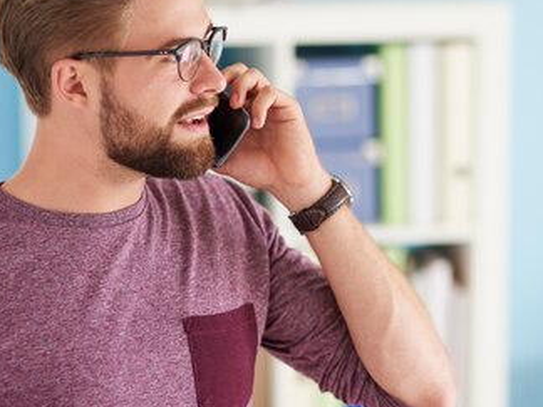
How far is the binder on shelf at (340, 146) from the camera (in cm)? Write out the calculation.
Edges: (369, 53), (368, 223)
Actual size ≈ 30.2 cm
Size in the image = sqrt((369 - 368)^2 + (223 - 53)^2) = 170 px
Focal length ≈ 1510 px
Depth = focal length * actual size / size in the image = 1510 * 30.2 / 170 = 268.2 cm
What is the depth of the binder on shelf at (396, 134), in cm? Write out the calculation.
Edges: (393, 43), (393, 225)
Actual size ≈ 32.8 cm
Size in the image = 225 - 43 = 182 px
Depth = focal length * actual size / size in the image = 1510 * 32.8 / 182 = 272.1 cm
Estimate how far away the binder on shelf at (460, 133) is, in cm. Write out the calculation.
Edges: (457, 42), (457, 225)
Actual size ≈ 32.9 cm
Size in the image = 225 - 42 = 183 px
Depth = focal length * actual size / size in the image = 1510 * 32.9 / 183 = 271.5 cm
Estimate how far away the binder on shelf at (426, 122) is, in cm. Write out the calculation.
Edges: (423, 42), (423, 225)
Actual size ≈ 33.0 cm
Size in the image = 225 - 42 = 183 px
Depth = focal length * actual size / size in the image = 1510 * 33.0 / 183 = 272.3 cm
